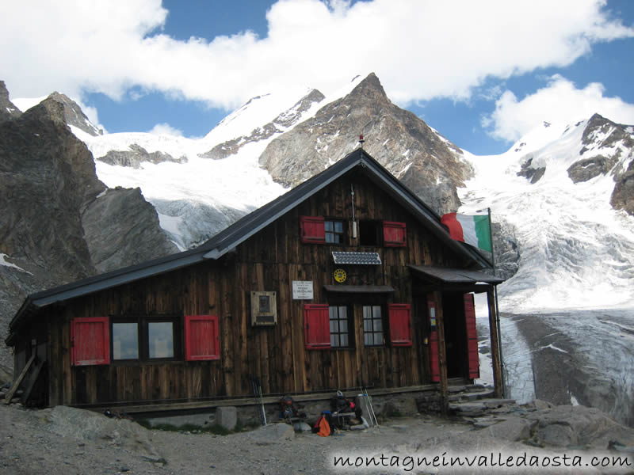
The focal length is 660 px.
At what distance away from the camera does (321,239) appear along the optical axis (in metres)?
16.0

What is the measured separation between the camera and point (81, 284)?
498 inches

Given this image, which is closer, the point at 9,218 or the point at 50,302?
the point at 50,302

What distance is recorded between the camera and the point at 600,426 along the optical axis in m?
12.8

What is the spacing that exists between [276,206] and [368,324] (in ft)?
12.6

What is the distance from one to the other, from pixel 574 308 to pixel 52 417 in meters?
51.4

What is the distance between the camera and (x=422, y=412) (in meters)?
16.4

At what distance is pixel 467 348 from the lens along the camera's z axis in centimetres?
1762

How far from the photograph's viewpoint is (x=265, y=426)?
43.8 feet

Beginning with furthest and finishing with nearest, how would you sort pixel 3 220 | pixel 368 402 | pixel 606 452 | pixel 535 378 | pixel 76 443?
pixel 3 220 > pixel 535 378 > pixel 368 402 > pixel 606 452 > pixel 76 443

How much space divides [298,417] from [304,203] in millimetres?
5030

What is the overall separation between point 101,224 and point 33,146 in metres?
19.3

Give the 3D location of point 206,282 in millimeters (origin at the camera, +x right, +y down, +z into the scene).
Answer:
(-2399, 972, 14391)

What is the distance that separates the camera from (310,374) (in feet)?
50.1

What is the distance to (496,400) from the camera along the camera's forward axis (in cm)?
1583

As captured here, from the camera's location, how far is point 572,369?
119 feet

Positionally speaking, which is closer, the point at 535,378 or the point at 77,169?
the point at 535,378

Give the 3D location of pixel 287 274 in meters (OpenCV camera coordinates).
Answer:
(-0.69, 0.86, 15.50)

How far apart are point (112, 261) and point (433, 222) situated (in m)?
54.7

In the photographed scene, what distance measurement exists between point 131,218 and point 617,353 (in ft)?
164

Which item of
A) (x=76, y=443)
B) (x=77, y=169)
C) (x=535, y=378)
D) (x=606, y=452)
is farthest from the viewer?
(x=77, y=169)

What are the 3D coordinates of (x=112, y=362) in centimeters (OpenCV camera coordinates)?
(-408, 248, 1320)

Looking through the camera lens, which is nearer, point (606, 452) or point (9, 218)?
point (606, 452)
